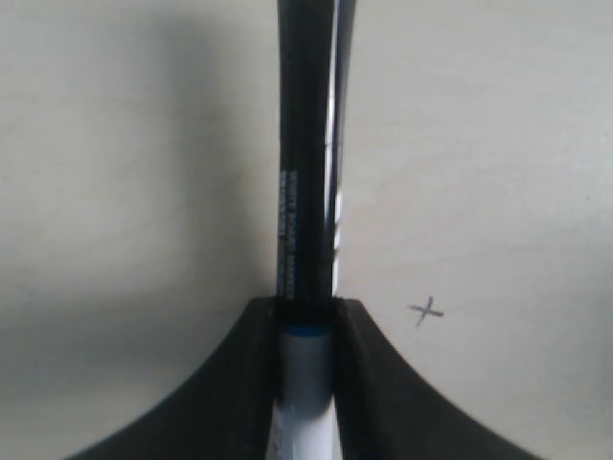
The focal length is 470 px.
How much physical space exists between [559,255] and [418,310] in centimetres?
4.3

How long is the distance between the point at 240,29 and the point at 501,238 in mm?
90

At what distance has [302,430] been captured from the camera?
0.341 feet

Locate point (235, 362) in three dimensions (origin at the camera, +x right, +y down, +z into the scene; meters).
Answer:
(-0.012, 0.028, 0.085)

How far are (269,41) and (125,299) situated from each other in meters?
0.077

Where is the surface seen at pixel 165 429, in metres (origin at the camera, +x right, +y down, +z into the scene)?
(-0.019, 0.030, 0.064)

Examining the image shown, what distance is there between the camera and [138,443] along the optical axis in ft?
0.198

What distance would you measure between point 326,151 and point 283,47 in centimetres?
2.2

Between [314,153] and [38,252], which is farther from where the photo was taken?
[38,252]

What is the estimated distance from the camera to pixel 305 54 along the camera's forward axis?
89 millimetres

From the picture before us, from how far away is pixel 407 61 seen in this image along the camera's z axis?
0.124 metres

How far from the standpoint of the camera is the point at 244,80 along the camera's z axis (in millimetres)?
121

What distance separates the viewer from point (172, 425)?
66mm

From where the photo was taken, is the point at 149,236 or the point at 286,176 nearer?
the point at 286,176

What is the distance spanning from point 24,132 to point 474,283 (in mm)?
124

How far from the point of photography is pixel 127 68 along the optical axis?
11.8 cm

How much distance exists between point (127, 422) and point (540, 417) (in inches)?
4.62

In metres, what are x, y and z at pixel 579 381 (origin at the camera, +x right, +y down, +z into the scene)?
(0.080, 0.050, 0.139)

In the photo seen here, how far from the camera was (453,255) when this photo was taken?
0.131 m

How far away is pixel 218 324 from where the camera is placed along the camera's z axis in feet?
0.419

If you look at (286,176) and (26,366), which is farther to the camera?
(26,366)
